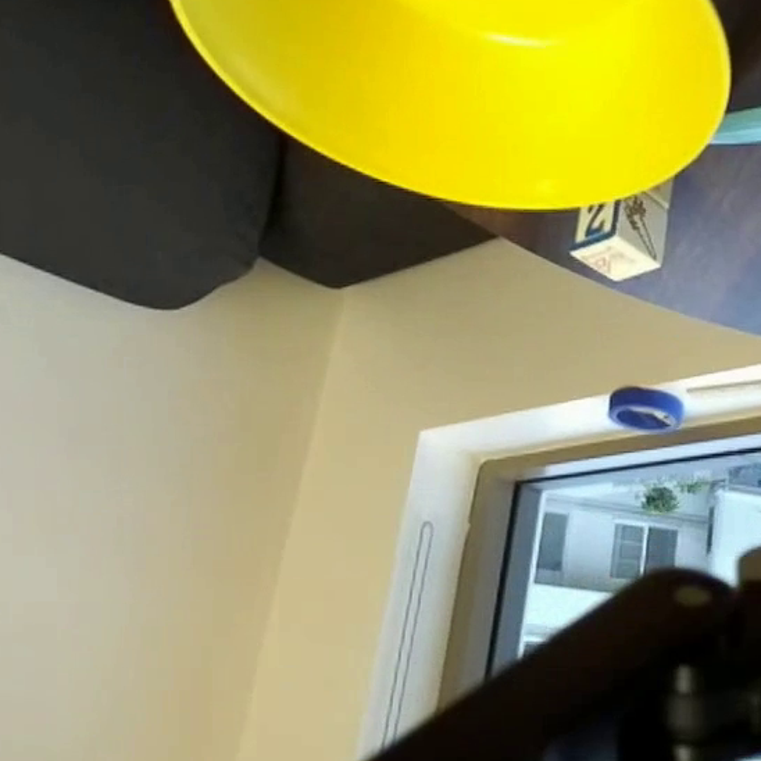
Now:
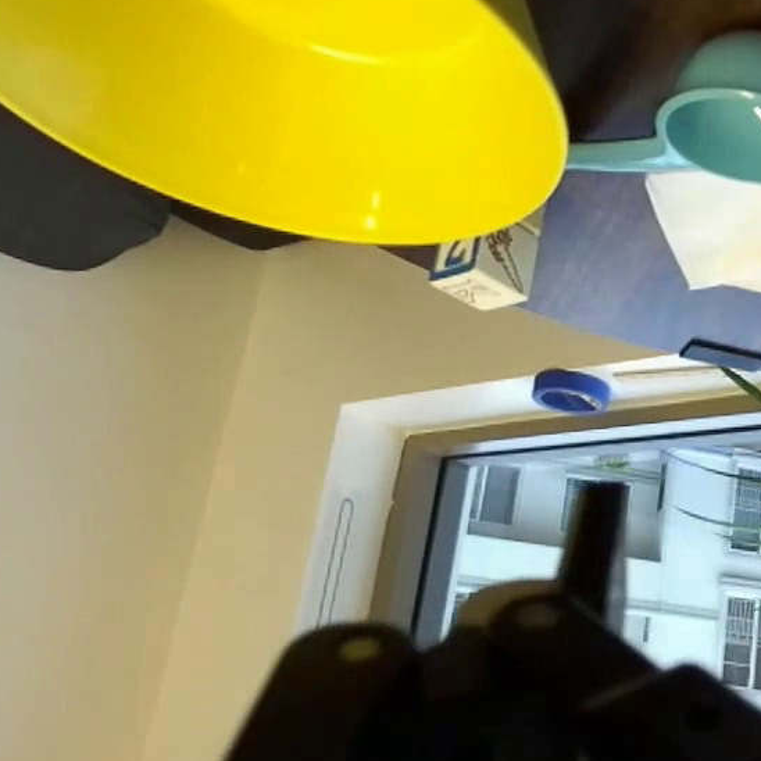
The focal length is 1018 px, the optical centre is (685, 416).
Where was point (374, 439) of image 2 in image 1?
[450, 465]
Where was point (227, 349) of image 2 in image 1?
[308, 383]
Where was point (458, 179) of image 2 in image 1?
[613, 146]
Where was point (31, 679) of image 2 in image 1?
[130, 702]
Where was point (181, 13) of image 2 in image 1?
[370, 5]
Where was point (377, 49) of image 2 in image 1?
[536, 34]
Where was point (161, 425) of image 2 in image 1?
[248, 457]
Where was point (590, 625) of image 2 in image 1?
on the gripper
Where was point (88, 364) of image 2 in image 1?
[180, 399]
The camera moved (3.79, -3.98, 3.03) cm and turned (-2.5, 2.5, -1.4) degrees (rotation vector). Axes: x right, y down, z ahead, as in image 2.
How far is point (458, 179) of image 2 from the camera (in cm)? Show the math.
Same point in image 1: (613, 146)
Lens distortion: small
With the camera's turn undone = (613, 146) rotated by (2.5, -2.5, 1.4) degrees = (574, 94)
Disparity in x = 574 − 458 = 116 px
Pixels from centre = 574 − 685 = -111 px
Depth = (focal length × move right − pixels from centre × move ahead) ÷ disparity = (1018 × 3.79 − (-111) × 3.03) ÷ 116 = (3858.22 − (-336.33)) ÷ 116 = 4194.55 ÷ 116 = 36.2 cm
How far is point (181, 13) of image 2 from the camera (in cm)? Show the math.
Same point in image 1: (370, 5)
Lens distortion: small
With the camera's turn undone = (370, 5) rotated by (2.5, -2.5, 1.4) degrees = (325, -63)
Disparity in x = 325 − 181 = 144 px
Pixels from centre = 325 − 685 = -360 px
Depth = (focal length × move right − pixels from centre × move ahead) ÷ disparity = (1018 × 3.79 − (-360) × 3.03) ÷ 144 = (3858.22 − (-1090.8)) ÷ 144 = 4949.02 ÷ 144 = 34.4 cm
